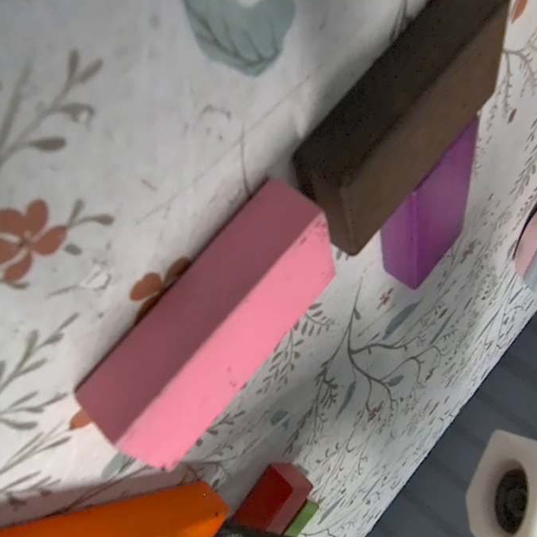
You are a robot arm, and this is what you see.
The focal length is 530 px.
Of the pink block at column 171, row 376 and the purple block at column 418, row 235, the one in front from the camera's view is the pink block.
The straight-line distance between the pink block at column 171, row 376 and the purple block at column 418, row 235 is 9.6 cm.
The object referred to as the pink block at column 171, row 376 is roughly 5.9 cm long.
